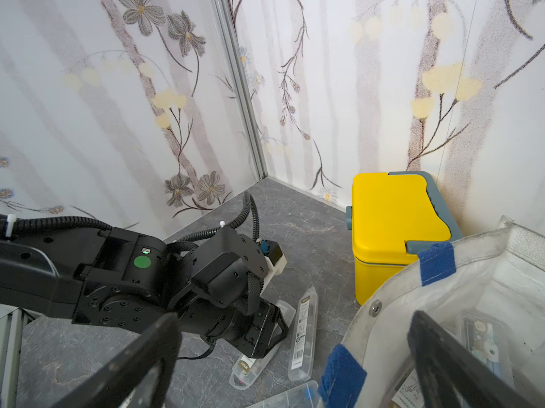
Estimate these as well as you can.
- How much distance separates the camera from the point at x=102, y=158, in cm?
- 61.9cm
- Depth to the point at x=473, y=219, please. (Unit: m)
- 0.431m
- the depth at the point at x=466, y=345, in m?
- 0.243m
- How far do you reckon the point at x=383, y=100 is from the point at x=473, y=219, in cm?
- 28.9cm
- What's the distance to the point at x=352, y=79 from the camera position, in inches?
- 19.2in
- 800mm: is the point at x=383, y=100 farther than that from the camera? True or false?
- false
